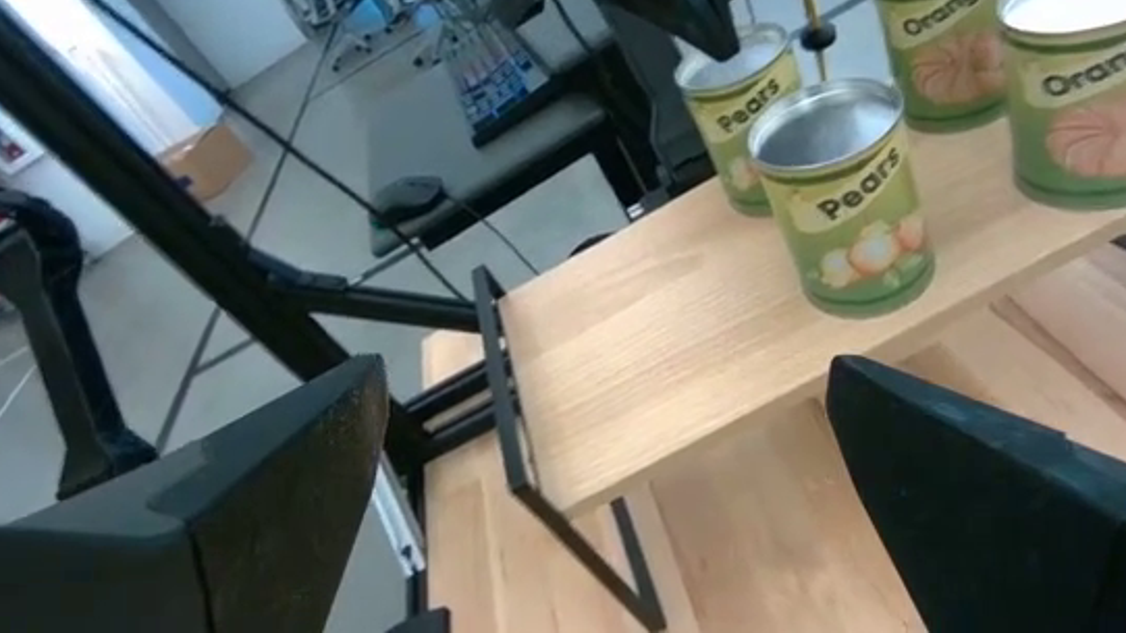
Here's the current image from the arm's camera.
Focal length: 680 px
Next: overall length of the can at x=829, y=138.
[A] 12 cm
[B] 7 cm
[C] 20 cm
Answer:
[A]
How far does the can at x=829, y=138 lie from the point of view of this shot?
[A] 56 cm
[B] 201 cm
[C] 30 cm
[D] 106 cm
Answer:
[C]
